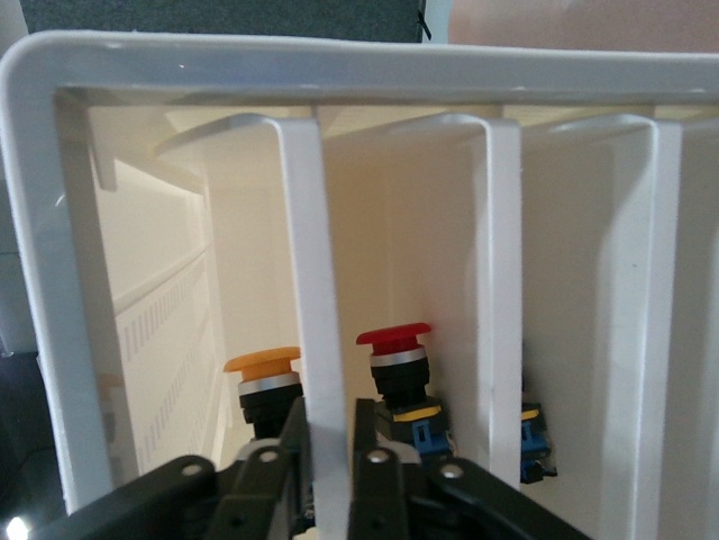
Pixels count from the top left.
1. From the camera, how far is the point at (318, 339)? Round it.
Somewhere near 12 cm.
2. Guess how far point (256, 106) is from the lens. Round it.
Depth: 12 cm.
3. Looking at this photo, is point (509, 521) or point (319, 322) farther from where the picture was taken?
Looks like point (319, 322).
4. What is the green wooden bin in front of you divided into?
Compartments, but the bin is white plastic.
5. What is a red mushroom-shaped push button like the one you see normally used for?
It is normally used to stop a machine quickly in an emergency.
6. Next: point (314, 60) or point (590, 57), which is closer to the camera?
Point (314, 60) is the nearer one.
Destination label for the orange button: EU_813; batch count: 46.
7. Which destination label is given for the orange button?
The destination label for the orange button is EU_813.
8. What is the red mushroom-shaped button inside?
A compartment of the white bin.
